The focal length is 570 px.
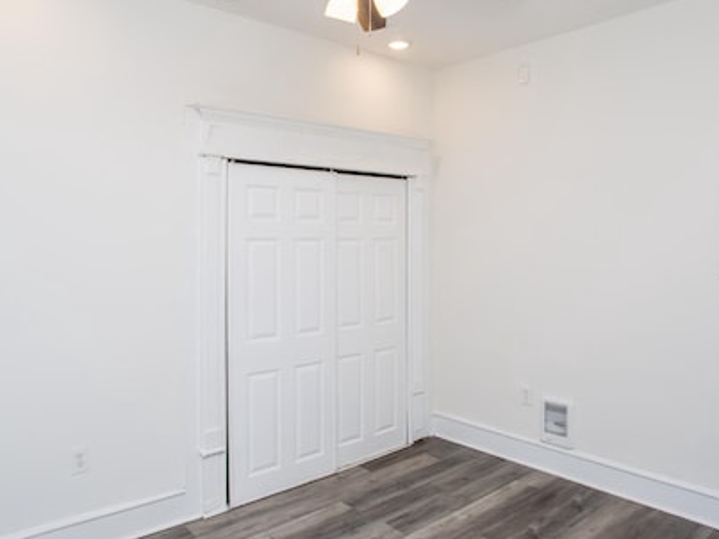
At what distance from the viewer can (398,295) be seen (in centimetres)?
425

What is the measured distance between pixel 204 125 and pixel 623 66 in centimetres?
247

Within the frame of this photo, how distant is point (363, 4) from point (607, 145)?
190 centimetres

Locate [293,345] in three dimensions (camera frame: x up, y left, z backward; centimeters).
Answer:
(-47, 41, -364)

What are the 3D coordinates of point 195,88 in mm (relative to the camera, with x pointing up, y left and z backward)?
(1014, 912, -3172)

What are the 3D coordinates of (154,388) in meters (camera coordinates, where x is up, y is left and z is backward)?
(-0.62, 1.08, -3.11)

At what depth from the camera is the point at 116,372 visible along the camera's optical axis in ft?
9.80

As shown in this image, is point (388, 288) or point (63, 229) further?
point (388, 288)

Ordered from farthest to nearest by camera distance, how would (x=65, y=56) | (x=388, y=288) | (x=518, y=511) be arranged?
(x=388, y=288) > (x=518, y=511) > (x=65, y=56)

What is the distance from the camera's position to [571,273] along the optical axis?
359 cm

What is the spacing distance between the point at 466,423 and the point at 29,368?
2854 millimetres

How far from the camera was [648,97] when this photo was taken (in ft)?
10.4

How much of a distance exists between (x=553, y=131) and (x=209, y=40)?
7.22ft

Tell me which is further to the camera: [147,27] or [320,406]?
[320,406]

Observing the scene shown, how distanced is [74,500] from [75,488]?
57 mm

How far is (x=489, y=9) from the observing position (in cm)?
316

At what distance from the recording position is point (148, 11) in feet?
9.81

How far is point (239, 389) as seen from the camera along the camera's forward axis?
3.41 meters

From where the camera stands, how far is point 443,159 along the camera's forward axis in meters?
4.34

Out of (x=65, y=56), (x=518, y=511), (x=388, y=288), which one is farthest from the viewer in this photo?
(x=388, y=288)

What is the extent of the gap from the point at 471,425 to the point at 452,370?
1.38 feet

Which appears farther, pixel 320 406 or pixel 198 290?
pixel 320 406

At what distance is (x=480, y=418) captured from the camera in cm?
418
